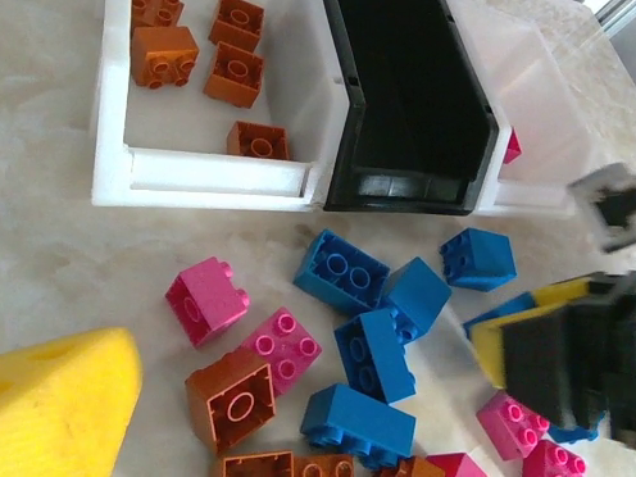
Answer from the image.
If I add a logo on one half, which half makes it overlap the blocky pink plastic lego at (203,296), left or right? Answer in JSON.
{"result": "left"}
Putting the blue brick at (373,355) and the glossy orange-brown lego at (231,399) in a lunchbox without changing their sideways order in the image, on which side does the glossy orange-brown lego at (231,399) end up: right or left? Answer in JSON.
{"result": "left"}
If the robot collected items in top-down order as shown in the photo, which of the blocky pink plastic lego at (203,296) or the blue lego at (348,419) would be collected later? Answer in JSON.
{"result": "the blue lego"}
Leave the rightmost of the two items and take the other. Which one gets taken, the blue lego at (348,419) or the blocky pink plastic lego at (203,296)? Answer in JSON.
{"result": "the blocky pink plastic lego"}
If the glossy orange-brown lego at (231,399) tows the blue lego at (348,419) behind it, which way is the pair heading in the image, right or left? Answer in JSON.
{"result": "left"}
